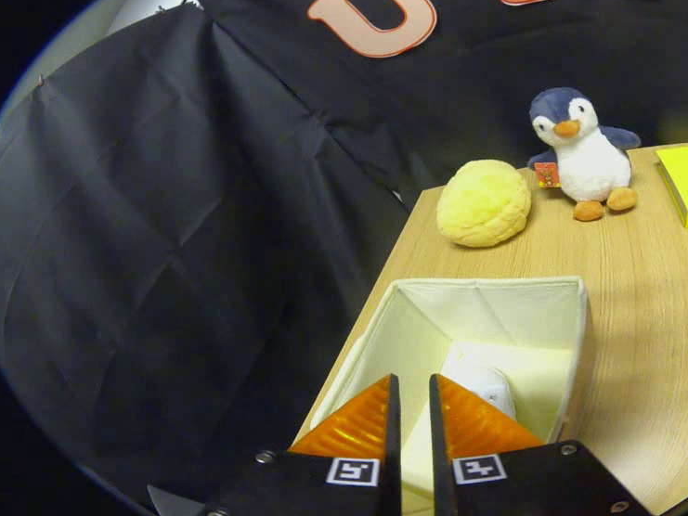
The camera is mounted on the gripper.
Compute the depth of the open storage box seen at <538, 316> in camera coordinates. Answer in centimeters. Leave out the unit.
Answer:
23.4
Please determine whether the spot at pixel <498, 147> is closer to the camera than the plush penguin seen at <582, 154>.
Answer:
No.
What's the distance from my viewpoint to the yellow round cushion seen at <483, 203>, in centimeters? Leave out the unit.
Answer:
41.7
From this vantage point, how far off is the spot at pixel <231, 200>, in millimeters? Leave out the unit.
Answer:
849
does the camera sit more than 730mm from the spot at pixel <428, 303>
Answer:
No.
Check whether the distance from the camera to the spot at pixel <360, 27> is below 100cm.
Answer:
Yes.
